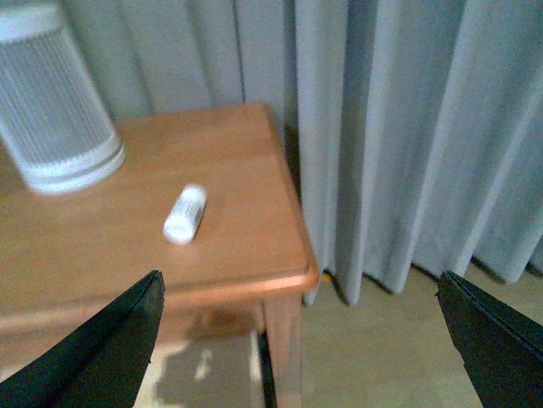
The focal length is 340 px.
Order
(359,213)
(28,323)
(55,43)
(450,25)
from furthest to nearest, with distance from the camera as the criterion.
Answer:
(359,213) → (450,25) → (55,43) → (28,323)

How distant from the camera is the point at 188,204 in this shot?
340 mm

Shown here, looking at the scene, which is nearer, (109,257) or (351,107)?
(109,257)

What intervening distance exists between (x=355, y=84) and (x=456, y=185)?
0.34 m

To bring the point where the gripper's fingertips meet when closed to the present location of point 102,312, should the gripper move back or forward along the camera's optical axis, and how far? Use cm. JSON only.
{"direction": "back", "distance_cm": 2.0}

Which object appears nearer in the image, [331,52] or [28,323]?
[28,323]

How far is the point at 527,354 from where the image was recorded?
0.07m

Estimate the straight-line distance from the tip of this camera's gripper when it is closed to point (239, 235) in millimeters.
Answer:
233

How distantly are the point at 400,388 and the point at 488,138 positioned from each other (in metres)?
0.52

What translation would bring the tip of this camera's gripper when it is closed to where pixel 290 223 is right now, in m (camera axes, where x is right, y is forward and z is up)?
(0.011, 0.239, 0.007)

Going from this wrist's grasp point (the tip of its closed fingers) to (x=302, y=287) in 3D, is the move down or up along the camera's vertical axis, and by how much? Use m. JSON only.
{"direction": "down", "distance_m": 0.046}

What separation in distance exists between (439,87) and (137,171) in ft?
1.60

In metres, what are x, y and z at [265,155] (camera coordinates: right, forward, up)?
(-0.008, 0.446, 0.070)

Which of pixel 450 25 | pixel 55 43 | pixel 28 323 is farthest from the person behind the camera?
pixel 450 25

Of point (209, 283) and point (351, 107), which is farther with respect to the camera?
point (351, 107)

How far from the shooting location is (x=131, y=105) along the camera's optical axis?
0.60 meters

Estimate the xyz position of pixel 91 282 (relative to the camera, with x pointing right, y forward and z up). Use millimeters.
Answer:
(-161, 299, -66)

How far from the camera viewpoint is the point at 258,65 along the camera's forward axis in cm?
57.5

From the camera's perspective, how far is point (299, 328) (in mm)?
391

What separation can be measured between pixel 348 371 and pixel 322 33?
648 millimetres

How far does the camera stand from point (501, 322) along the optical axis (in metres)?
0.08

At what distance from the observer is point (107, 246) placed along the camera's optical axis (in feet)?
1.10

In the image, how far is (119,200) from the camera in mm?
391

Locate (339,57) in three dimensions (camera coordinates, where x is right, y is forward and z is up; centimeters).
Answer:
(10.7, 52.7, 23.6)

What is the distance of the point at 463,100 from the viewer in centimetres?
59.8

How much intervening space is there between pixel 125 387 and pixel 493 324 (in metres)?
0.09

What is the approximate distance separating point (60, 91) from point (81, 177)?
0.333 feet
